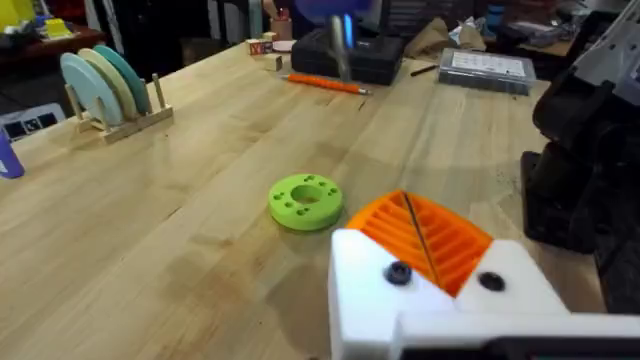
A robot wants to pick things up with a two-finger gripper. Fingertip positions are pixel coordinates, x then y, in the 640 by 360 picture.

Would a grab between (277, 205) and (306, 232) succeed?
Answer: No

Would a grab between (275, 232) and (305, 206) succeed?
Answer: Yes

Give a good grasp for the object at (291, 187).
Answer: [[264, 214], [341, 224]]

